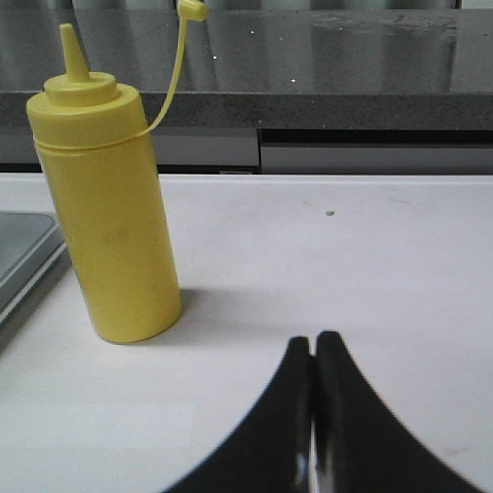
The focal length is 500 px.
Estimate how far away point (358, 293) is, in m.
0.398
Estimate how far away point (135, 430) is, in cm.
29.1
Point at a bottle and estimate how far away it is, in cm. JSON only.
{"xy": [87, 120], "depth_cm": 26.8}
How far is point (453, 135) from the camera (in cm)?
57.7
